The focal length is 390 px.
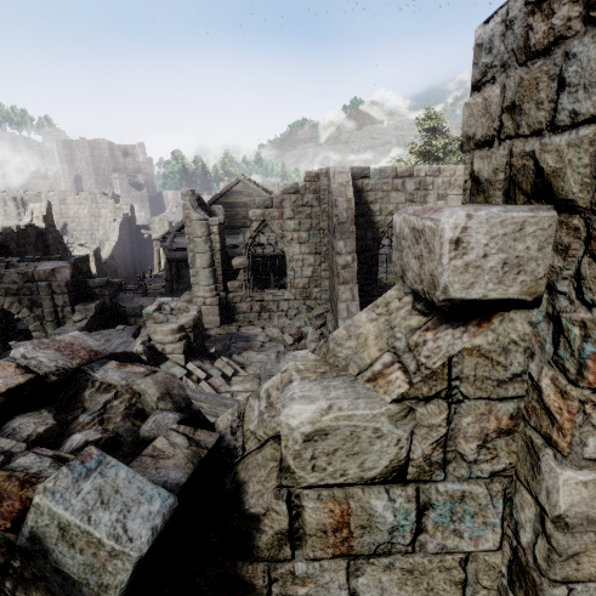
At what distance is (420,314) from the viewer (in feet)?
7.11

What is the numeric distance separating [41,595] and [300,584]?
1287 mm

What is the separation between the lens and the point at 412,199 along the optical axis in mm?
15548

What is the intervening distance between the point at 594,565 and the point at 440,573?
779 millimetres

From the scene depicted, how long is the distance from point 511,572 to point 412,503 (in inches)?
26.6

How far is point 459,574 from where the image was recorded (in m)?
2.17

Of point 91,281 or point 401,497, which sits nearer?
point 401,497

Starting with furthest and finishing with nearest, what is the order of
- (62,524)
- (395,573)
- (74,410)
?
(74,410) > (395,573) > (62,524)

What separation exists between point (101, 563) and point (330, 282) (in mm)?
13975

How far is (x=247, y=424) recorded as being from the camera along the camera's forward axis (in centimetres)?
245

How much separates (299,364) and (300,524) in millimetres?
864

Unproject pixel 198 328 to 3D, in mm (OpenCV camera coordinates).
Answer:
(-3032, 940, 11861)

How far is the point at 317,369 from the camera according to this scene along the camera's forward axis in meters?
2.27

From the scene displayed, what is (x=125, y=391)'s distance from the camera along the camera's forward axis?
8.18ft

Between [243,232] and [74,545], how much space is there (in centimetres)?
2280

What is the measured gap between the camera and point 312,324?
1447 cm

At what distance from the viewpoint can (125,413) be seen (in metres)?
2.35

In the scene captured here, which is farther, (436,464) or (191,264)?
(191,264)

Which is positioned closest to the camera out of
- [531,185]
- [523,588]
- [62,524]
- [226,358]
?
[62,524]

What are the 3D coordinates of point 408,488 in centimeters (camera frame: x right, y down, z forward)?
(58, 100, 200)

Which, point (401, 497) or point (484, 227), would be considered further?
point (401, 497)

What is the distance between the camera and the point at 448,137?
75.4 ft

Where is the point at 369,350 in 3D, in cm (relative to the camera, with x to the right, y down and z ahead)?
(42, 30, 224)
